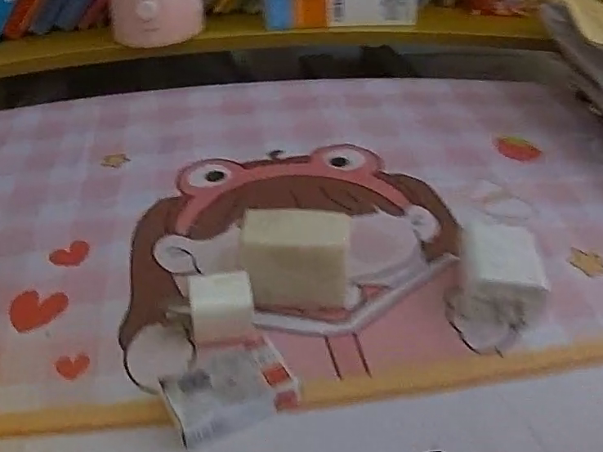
Which side of the photo, top or bottom, should a crop start from so that the small white plug @ column 222, row 306 disappears before the small barcode packet @ column 229, row 397? -> top
With y measured upward from the image's bottom edge, is the y of the small barcode packet @ column 229, row 397 less than the y of the small white plug @ column 222, row 306? -> yes
